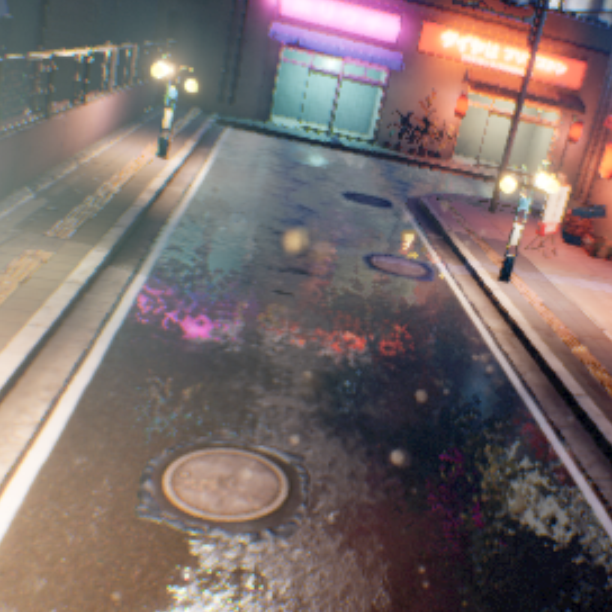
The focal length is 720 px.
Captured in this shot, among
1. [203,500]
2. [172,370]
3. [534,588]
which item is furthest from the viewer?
[172,370]

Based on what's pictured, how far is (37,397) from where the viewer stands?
747 centimetres

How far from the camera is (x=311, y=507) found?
6.44m

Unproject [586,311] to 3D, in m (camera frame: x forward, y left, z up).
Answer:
(12.50, -5.15, -0.10)

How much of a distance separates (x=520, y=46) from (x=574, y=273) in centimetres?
1597

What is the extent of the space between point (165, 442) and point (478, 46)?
24758 millimetres

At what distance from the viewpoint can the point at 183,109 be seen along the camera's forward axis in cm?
2711

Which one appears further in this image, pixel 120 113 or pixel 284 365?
pixel 120 113

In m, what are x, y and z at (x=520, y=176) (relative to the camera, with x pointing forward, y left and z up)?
(29.17, -9.20, 5.54)

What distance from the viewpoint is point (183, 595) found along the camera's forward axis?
536cm

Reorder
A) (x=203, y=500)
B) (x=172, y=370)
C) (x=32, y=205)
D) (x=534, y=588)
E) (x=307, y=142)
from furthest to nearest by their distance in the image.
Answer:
(x=307, y=142), (x=32, y=205), (x=172, y=370), (x=203, y=500), (x=534, y=588)

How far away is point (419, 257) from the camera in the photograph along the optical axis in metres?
14.7

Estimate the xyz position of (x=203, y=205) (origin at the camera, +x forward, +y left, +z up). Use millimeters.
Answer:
(15384, 1969, 2120)

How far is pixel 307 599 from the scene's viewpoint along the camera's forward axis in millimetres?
5434

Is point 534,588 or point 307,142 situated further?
point 307,142

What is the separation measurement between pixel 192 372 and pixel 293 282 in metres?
3.75

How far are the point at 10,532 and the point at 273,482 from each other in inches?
79.7

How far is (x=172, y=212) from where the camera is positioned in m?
14.4

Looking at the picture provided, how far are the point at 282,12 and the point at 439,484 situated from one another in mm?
23785

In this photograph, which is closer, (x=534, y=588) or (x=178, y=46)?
(x=534, y=588)

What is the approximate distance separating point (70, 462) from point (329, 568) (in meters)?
2.38

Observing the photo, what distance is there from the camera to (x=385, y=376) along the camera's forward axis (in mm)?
9097

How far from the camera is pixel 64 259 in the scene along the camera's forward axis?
10448 millimetres
